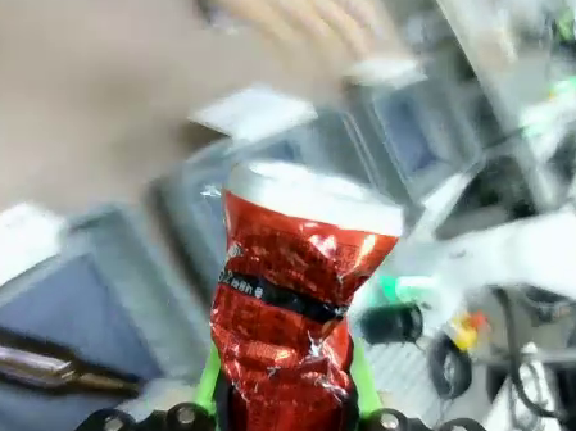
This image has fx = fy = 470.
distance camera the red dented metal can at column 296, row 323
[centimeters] 13.2 cm.
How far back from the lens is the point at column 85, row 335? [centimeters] 46.8 cm.
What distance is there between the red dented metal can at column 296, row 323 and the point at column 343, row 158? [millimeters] 571 mm.
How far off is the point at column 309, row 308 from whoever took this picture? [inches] 5.2 in.
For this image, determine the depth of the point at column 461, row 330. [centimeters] 101.5 cm.
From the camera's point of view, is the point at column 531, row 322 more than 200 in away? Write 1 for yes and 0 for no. 0
